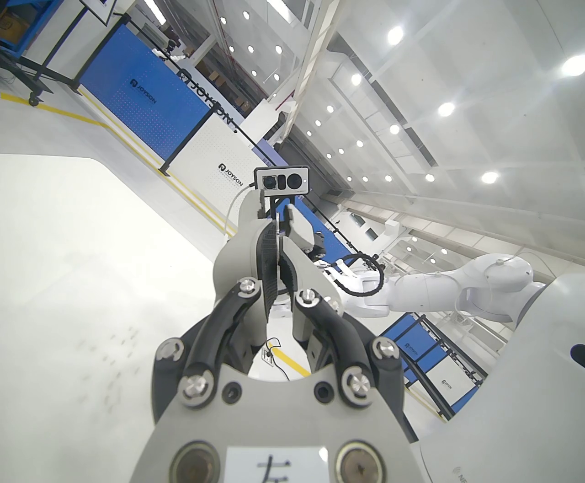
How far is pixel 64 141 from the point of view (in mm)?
1651

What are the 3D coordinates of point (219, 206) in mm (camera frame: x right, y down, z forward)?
(-982, -526, 3268)

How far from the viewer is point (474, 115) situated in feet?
11.710

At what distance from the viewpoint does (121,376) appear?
0.787ft

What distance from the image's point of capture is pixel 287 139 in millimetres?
7455

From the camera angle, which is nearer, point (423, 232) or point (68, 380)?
point (68, 380)

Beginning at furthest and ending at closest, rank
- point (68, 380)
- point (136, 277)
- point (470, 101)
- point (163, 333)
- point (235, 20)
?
point (235, 20), point (470, 101), point (136, 277), point (163, 333), point (68, 380)

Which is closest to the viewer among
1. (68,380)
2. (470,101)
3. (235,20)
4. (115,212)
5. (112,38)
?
(68,380)

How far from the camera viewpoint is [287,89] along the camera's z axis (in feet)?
18.247

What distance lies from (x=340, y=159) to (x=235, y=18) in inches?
188.52

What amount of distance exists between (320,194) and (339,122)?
245.3cm

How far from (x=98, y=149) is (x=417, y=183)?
6518 millimetres

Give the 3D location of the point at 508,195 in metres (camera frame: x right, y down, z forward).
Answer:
(4.516, -0.916, 4.099)

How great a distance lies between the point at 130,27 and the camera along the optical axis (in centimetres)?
233.9

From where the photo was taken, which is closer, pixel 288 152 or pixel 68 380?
pixel 68 380

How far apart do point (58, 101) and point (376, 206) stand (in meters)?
7.491

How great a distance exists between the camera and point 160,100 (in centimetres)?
264.8

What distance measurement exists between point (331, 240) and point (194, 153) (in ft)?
7.711

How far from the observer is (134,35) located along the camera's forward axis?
2.324 meters

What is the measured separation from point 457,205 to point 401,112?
2.532 metres

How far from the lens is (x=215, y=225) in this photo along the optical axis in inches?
127.65

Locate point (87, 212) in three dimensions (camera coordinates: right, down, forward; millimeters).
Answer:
(-360, -53, 381)

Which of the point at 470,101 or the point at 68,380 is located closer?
the point at 68,380
